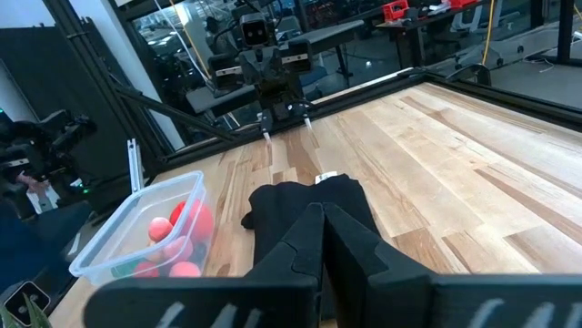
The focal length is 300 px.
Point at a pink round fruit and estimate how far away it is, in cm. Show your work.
Location: (183, 242)
Edges: (168, 259), (190, 241)
Span in the image = √((190 - 168)² + (259 - 241)²) = 28 px
True span ≈ 3.2 cm
Distance from the camera = focal length · true span / span in the image = 300 · 3.2 / 28 = 34.3 cm
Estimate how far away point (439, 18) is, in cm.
247.0
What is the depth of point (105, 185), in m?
0.810
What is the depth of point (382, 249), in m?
0.070
